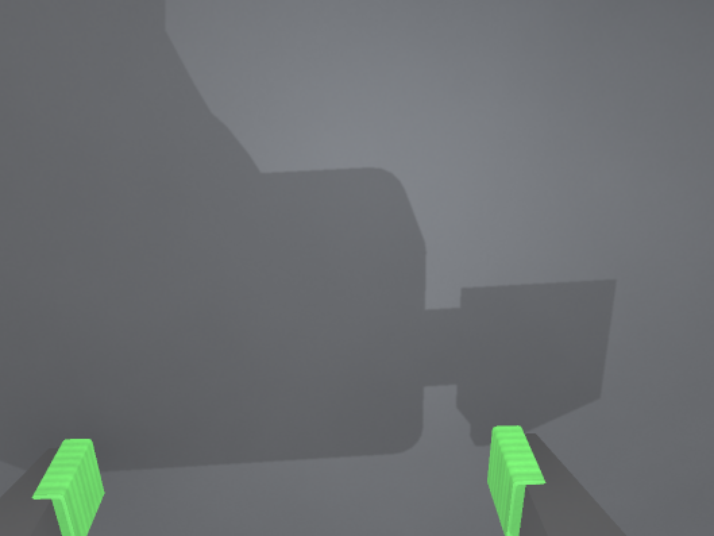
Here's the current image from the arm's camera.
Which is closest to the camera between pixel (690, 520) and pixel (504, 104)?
Pixel (504, 104)
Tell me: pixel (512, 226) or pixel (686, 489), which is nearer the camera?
Pixel (512, 226)
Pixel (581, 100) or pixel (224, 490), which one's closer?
Pixel (581, 100)
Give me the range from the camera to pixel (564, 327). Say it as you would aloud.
Fifteen centimetres
